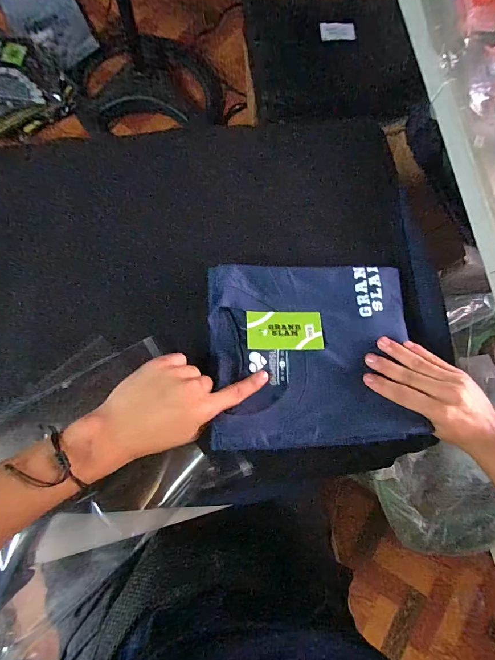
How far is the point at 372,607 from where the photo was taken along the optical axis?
0.901m

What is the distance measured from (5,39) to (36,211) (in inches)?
18.79

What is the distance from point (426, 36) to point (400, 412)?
0.542 metres

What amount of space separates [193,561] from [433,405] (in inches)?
13.31

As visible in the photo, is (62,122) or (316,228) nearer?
(316,228)

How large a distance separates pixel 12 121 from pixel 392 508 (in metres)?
1.531

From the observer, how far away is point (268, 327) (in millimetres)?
410

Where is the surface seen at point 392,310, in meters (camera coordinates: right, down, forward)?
(0.187, -0.022, 0.420)

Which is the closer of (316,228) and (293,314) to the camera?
(293,314)

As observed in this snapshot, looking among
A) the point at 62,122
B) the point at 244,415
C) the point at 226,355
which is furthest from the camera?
the point at 62,122

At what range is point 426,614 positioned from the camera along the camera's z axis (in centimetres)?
87.7

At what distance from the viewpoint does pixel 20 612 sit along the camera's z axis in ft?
2.905

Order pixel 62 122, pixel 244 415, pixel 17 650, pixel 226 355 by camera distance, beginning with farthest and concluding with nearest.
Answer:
1. pixel 62 122
2. pixel 17 650
3. pixel 226 355
4. pixel 244 415

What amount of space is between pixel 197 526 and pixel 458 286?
29.85 inches

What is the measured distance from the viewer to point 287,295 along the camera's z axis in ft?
1.413

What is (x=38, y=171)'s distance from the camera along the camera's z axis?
4.374ft

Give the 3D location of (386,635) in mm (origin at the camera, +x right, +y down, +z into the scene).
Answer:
(404, 894, 865)

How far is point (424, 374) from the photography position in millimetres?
364

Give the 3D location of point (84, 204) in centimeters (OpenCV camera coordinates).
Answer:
(-59.1, -44.6, 141.6)

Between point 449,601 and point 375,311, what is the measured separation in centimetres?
105.3

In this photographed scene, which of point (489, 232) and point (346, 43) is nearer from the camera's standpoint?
point (489, 232)

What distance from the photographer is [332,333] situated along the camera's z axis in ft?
1.345

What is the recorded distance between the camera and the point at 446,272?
801 millimetres
